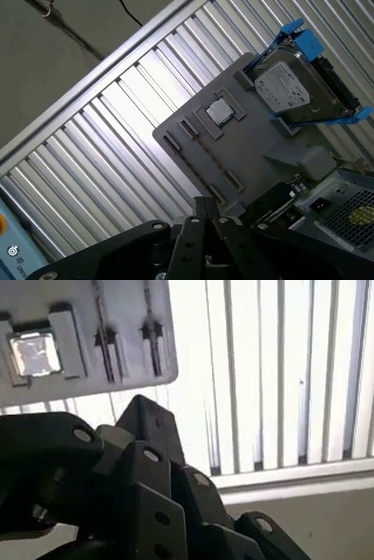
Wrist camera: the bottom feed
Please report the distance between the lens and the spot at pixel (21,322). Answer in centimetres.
Depth: 33.9 cm.
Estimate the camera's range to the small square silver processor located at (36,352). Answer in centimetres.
Around 33.9 cm.
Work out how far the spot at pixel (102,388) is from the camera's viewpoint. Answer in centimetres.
37.0 cm, roughly.
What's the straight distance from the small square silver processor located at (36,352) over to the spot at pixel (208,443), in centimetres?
Roughly 16.8 cm in a straight line.
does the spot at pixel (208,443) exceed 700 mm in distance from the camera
nope
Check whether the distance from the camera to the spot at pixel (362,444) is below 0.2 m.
nope
